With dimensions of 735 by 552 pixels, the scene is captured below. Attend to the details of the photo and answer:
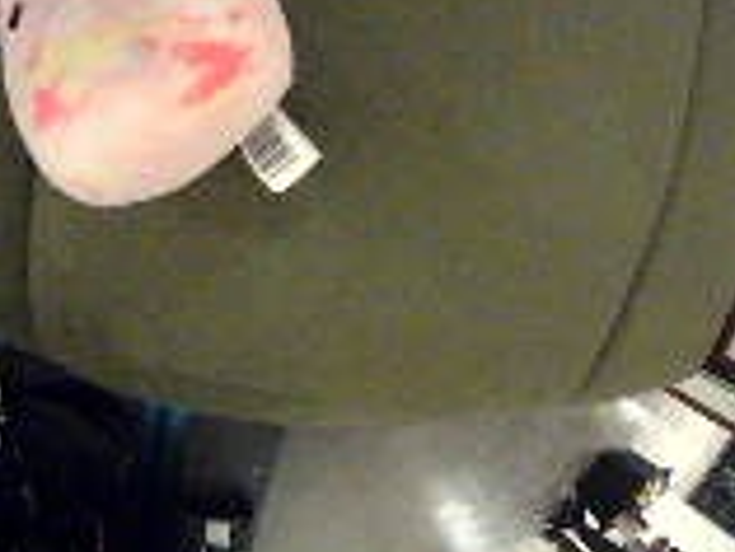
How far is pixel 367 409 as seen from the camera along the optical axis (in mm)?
292

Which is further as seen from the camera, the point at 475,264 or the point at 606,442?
the point at 606,442

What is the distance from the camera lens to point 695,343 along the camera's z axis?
52.5 centimetres

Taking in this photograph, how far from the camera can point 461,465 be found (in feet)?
3.748

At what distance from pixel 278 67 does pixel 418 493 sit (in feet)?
4.396

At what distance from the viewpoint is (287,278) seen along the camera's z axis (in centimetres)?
22.4

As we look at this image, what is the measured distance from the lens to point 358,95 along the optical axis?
0.187 meters

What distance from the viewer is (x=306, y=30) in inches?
6.43

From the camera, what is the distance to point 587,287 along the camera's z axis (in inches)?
12.61

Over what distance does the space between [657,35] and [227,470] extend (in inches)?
28.11

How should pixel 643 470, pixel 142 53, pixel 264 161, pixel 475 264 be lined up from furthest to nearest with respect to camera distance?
pixel 643 470
pixel 475 264
pixel 264 161
pixel 142 53

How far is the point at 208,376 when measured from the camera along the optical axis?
9.39 inches

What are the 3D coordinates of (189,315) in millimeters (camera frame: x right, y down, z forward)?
(-113, 29, 216)

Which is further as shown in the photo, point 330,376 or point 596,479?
point 596,479

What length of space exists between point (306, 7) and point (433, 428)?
3.525 ft

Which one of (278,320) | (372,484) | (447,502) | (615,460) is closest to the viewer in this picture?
(278,320)

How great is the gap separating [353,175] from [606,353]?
391 mm

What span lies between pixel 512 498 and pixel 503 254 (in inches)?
63.13

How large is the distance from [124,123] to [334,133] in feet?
0.416

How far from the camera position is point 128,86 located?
0.080 meters

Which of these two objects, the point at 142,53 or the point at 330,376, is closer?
the point at 142,53

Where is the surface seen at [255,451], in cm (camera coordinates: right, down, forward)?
(-14.2, 22.3, 42.4)

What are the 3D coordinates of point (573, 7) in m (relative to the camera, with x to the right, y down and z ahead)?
(0.164, -0.209, 0.195)
